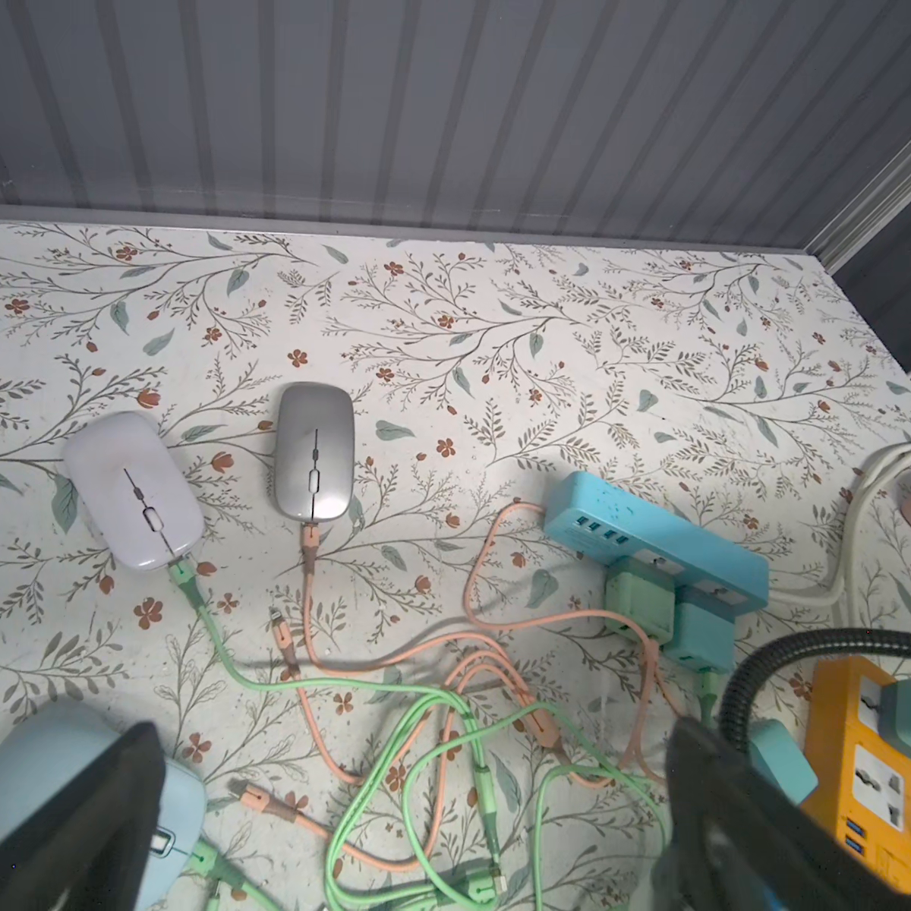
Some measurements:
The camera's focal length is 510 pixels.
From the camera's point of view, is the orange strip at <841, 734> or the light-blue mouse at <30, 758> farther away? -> That would be the orange strip.
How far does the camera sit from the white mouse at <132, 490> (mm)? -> About 319mm from the camera.
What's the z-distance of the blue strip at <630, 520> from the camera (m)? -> It's roughly 0.355m from the lens.
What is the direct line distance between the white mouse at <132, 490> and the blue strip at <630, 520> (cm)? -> About 32.9cm, straight-line.
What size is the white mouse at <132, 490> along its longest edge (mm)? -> Roughly 107mm.
